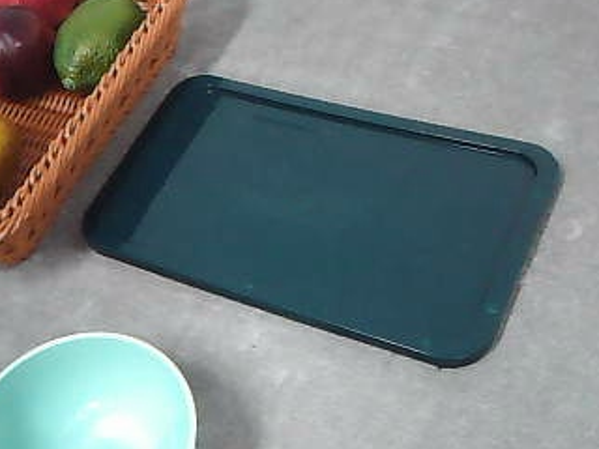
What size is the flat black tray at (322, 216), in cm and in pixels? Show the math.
Real size ~ 27.0 cm
Opposite edges: (136, 142), (525, 268)
Apparent size = sqrt((525 - 136)**2 + (268 - 142)**2) = 409 px
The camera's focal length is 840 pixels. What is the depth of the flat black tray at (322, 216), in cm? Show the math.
Depth = focal length * real size / apparent size = 840 * 27.0 / 409 = 55.5 cm
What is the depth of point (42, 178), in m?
0.504
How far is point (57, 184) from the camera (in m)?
0.522
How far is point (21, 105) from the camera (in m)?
0.618
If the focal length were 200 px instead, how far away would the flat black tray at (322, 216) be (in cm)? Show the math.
Depth = focal length * real size / apparent size = 200 * 27.0 / 409 = 13.2 cm
